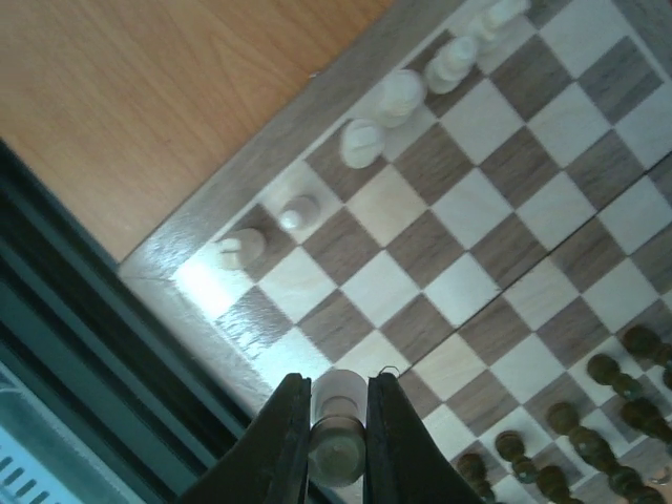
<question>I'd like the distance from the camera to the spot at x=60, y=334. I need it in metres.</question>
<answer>I'd estimate 0.247 metres.</answer>
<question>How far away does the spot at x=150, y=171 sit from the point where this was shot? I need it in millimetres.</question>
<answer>That's 229 millimetres.</answer>
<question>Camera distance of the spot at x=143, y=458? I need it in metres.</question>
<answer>Roughly 0.256 metres.</answer>
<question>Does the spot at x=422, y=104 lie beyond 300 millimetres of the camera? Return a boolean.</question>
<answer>False</answer>
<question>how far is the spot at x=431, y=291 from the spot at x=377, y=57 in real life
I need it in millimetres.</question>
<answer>Close to 119 millimetres.</answer>
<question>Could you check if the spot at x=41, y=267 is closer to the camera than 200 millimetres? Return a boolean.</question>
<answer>False</answer>
